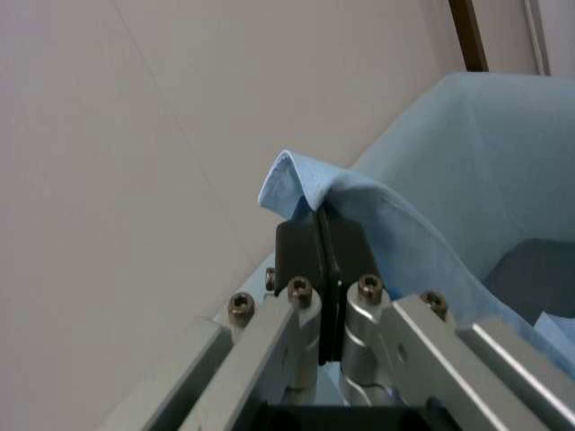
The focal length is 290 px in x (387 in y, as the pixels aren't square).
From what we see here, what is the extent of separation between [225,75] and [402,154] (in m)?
0.413

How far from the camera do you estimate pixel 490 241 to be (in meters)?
0.749

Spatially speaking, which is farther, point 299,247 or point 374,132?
point 374,132

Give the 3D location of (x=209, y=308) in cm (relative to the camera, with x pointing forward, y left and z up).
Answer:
(57.7, 14.8, -13.5)

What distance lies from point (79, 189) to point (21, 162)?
0.077 meters

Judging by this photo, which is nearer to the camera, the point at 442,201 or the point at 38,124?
the point at 38,124

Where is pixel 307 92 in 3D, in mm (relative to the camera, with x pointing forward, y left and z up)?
(648, -53, 212)

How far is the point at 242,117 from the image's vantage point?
1.915 ft

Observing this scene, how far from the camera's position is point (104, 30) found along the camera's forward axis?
46.9 cm

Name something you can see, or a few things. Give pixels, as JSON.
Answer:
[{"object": "shirt", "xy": [359, 202]}]

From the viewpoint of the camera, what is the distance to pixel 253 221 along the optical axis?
60.7 centimetres

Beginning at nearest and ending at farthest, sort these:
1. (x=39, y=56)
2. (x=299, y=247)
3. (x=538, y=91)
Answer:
1. (x=299, y=247)
2. (x=39, y=56)
3. (x=538, y=91)

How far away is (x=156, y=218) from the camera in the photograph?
1.692ft

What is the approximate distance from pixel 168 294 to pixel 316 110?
0.428m

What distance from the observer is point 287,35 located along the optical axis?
2.029ft

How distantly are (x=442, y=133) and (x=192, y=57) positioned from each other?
57.9cm

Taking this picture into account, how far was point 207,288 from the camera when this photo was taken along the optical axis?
1.845ft

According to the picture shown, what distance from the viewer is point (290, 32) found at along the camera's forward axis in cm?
62.2
